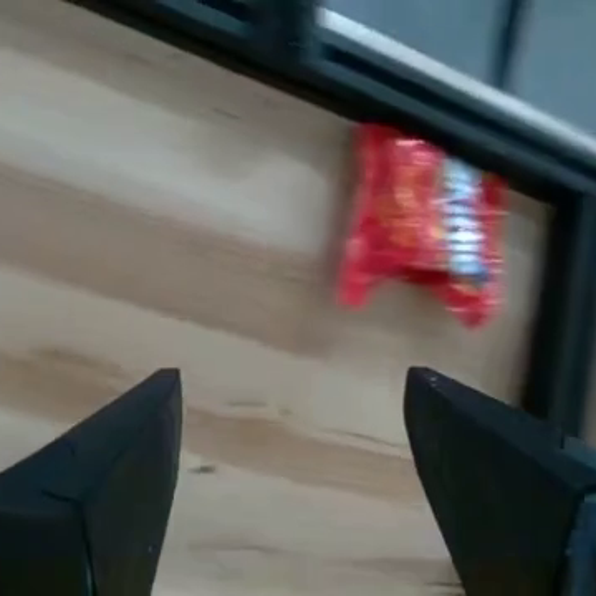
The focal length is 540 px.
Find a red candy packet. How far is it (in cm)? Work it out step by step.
Position in the image: (429, 201)
Opposite edges: (354, 216), (500, 235)
Size in the image = √((500 - 354)² + (235 - 216)²) = 147 px
Physical size ≈ 6.0 cm
Distance from the camera = focal length · physical size / size in the image = 540 · 6.0 / 147 = 22.0 cm
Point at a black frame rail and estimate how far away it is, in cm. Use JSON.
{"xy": [264, 38], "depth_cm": 19.6}
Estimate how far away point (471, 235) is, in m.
0.208
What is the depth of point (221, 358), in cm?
19.2
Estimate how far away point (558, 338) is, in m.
0.217
